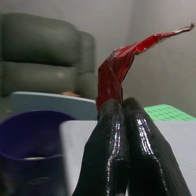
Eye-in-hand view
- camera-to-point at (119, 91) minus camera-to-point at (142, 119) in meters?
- 0.042 m, approximately.
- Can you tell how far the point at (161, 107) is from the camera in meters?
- Roughly 0.877 m.
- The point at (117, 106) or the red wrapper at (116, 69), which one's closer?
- The point at (117, 106), by the look of it.
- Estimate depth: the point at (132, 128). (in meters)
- 0.068 m.
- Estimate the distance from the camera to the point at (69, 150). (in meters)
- 0.263 m or so.
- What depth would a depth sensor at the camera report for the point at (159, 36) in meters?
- 0.102 m, roughly.
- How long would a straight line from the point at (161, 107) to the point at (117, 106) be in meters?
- About 0.862 m.
